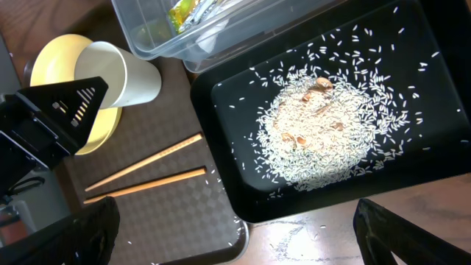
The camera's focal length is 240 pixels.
From the wrist cam's point of view, where is the black tray seen at 436,22 relative to the gripper's aim, horizontally and vertically? (in centimetres)
=> right by 19.9 / up by 7.2
The cup: lateral and vertical shift needed to align the TCP? (in centimetres)
=> left by 11.5 / up by 1.9
does the thin wooden chopstick seen at 195,138 fall within 10 centimetres of gripper tips
Reply YES or NO.
=> NO
How far in the gripper's pointing direction does the black tray seen at 436,22 lie beyond the fingertips? (in centimetres) Leave out the unit.
=> 18.7
What advance is still needed to bring the fingertips level with the cup? (in centimetres) Leave out the unit.
=> 19.1
